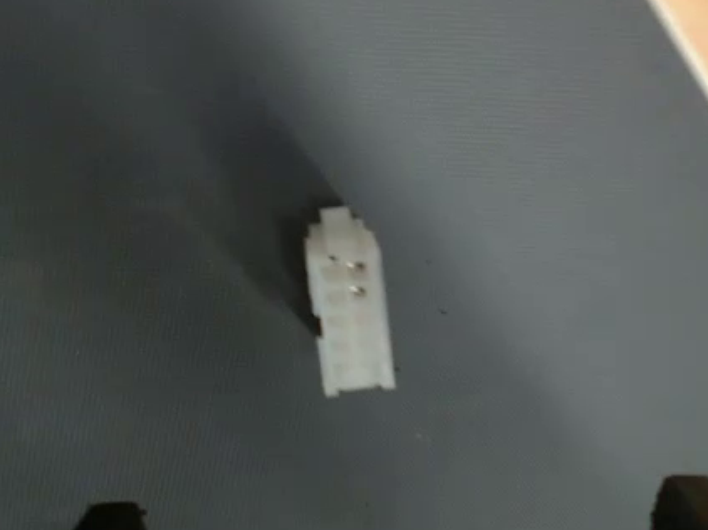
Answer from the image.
**the depth at the point at (183, 215)?
1) 77.2 cm 2) 37.9 cm 3) 18.6 cm 4) 157.6 cm**
3

**I need to know which is nearer the camera, the point at (666, 217) or the terminal located at (349, 304).
1) the terminal located at (349, 304) 2) the point at (666, 217)**
1

**distance camera the point at (695, 37)
1) 18.6 cm 2) 12.7 cm**
1

**Which is closer to the camera if you compare the point at (299, 170) and the point at (678, 495)?
1) the point at (678, 495) 2) the point at (299, 170)**
1

**Could you estimate how far the point at (393, 210) is from the camera?
1) 18.9 cm 2) 9.2 cm**
1

**Along the viewing direction, how far away is the point at (648, 123)?
1) 18.9 cm 2) 12.8 cm 3) 8.7 cm**
1

